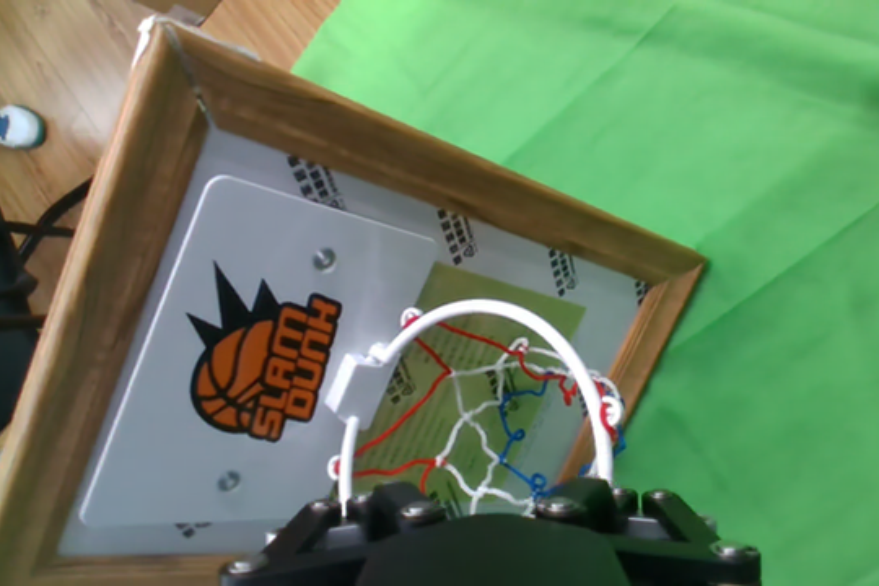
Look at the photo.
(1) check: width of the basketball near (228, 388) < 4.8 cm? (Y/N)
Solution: Y
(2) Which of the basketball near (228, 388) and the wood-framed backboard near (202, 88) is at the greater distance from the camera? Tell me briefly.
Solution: The basketball.
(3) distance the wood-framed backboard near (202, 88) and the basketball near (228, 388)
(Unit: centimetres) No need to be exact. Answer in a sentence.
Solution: They're about 13 cm apart.
